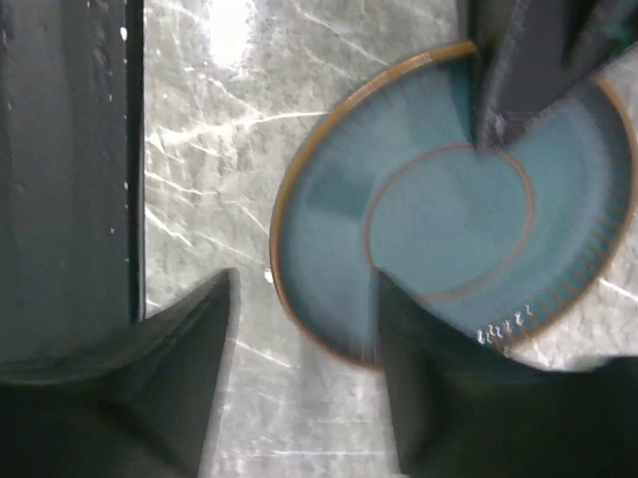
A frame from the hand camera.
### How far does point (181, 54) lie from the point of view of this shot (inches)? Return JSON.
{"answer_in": 9.2}

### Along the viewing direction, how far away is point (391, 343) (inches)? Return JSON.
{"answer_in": 4.2}

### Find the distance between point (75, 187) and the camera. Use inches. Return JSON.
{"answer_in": 9.7}

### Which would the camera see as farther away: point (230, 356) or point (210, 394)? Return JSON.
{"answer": "point (230, 356)"}

